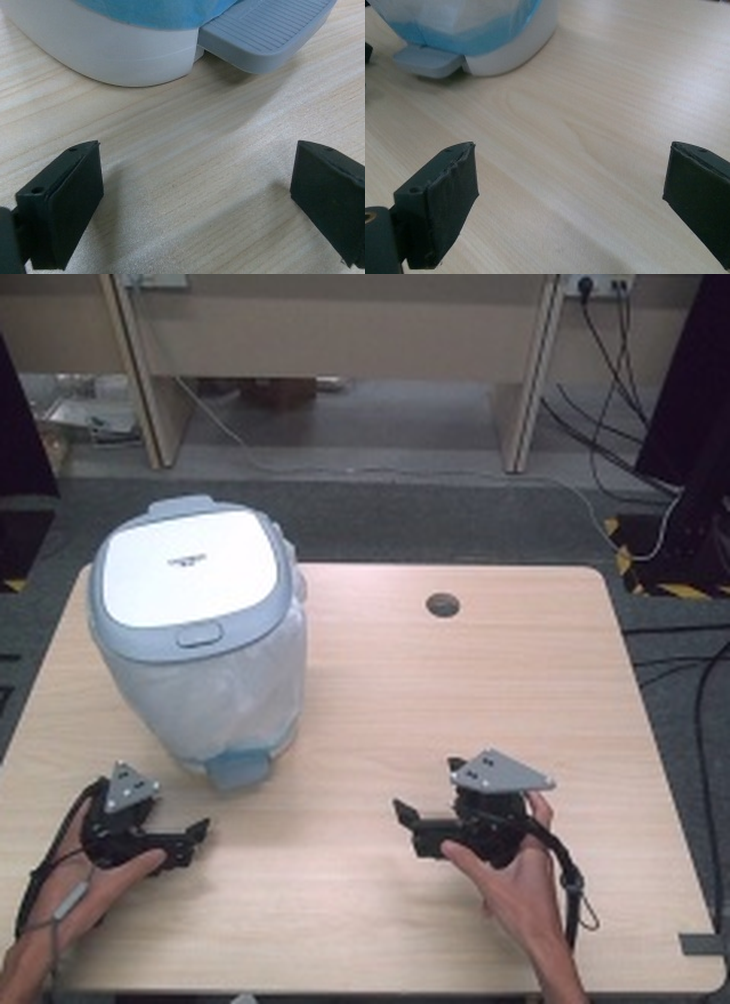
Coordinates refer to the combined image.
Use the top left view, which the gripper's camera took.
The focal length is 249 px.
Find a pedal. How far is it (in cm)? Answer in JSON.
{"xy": [266, 31], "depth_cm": 11.1}
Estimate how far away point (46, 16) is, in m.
0.108
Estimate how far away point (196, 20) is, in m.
0.107
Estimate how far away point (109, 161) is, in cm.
11.4
